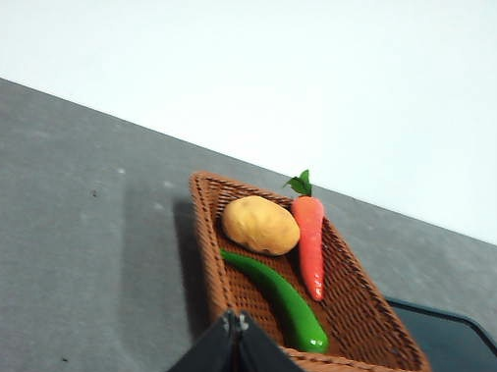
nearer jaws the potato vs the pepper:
The pepper.
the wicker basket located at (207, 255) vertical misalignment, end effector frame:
Down: 7.7cm.
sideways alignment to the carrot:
Right: 8.4cm.
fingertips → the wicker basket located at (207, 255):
24.8cm.
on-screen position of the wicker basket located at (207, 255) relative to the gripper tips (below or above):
Above.
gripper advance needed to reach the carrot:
35.8cm.
